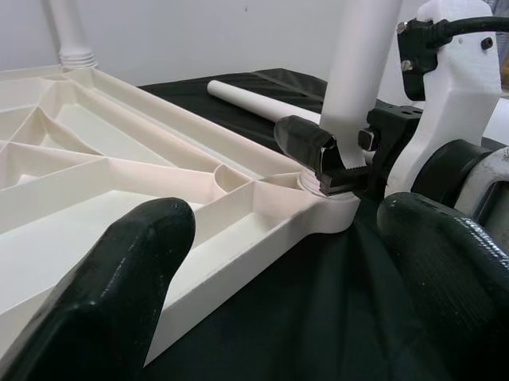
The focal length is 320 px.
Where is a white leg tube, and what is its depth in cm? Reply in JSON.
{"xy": [368, 21], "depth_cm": 16.6}
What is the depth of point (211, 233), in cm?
21.4
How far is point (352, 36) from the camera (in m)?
0.175
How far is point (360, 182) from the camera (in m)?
0.194
